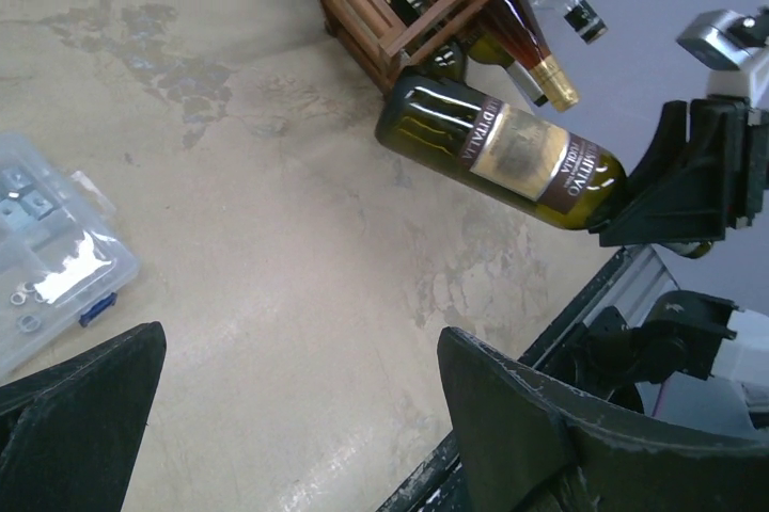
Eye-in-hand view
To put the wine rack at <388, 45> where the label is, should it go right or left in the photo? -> right
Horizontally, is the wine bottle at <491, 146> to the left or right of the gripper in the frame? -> right
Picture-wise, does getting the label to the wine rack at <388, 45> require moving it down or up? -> up
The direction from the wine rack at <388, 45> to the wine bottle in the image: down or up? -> down
